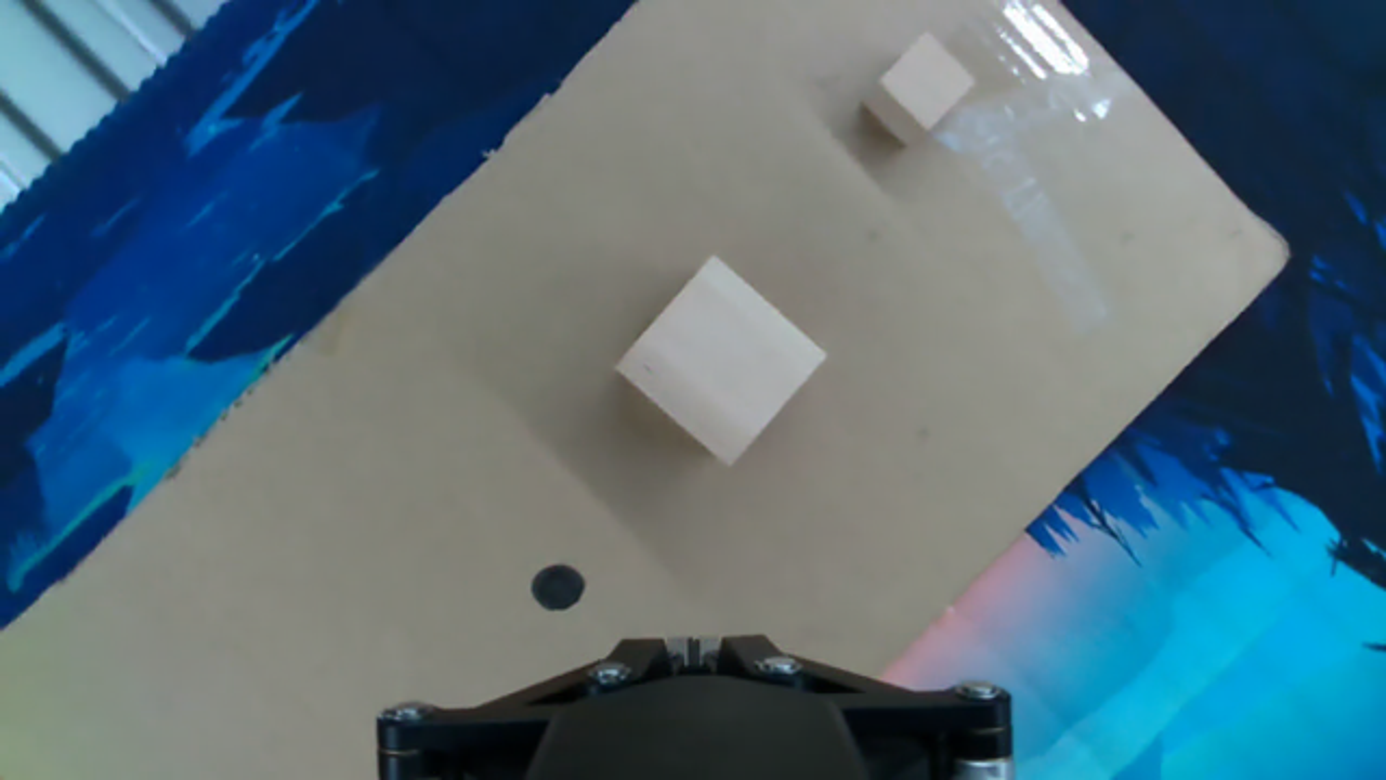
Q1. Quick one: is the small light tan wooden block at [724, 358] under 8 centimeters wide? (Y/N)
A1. Y

